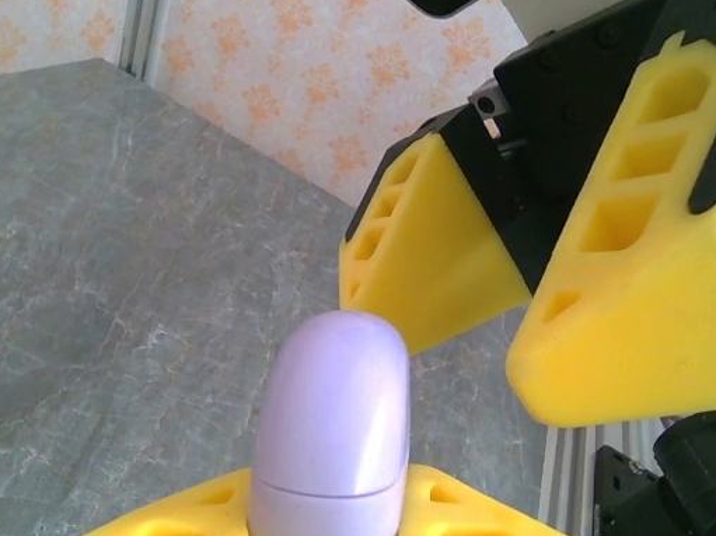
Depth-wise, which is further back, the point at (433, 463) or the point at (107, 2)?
point at (107, 2)

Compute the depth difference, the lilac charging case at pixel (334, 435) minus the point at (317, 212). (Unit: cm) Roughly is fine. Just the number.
-60

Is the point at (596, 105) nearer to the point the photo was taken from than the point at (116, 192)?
yes

